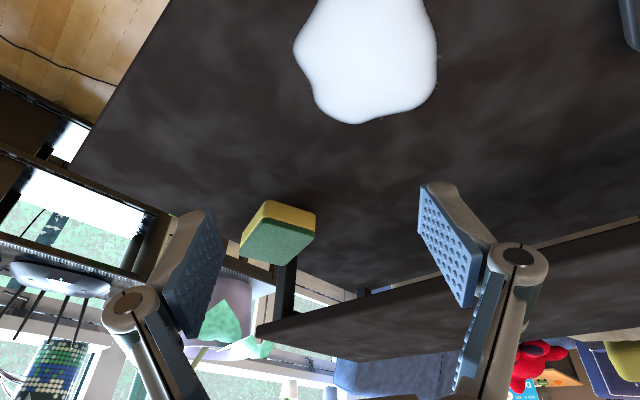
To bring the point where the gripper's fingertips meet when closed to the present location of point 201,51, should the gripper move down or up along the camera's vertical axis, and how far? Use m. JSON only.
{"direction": "up", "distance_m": 0.113}

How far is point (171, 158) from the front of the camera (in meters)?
0.312

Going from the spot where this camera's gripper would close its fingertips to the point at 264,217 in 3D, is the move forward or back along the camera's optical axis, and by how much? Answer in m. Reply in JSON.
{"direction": "forward", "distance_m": 0.213}

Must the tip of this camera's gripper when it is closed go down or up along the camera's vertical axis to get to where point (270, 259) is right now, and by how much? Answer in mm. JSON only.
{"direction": "down", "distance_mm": 66}

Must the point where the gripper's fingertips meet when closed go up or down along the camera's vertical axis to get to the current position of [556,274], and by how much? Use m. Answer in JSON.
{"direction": "down", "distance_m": 0.042}

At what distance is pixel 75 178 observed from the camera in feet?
3.559

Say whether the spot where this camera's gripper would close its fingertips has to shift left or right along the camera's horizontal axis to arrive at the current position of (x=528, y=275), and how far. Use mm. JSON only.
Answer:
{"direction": "right", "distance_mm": 56}

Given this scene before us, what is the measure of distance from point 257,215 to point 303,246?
0.215 ft

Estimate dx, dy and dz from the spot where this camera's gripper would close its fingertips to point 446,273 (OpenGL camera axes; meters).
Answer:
(0.046, -0.016, 0.019)

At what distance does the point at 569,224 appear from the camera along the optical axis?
1.268 feet

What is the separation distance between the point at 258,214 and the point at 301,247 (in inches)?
2.56

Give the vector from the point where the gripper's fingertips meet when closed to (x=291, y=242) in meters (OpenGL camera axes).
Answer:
(-0.033, -0.039, -0.240)

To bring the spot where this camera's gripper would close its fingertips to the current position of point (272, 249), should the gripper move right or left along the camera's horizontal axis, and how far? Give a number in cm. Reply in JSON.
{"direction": "left", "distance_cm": 5.7}

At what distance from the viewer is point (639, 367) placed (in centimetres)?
63.7

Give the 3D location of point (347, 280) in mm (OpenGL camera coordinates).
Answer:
(47, -136, -547)

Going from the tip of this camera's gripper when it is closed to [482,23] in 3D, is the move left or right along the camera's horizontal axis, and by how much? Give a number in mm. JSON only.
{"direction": "right", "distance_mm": 103}

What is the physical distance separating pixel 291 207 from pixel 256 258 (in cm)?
9.4

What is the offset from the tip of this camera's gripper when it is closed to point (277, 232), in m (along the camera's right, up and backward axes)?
(-0.047, -0.025, -0.222)

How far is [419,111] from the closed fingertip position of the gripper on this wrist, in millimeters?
168

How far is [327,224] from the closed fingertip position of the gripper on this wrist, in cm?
26.7
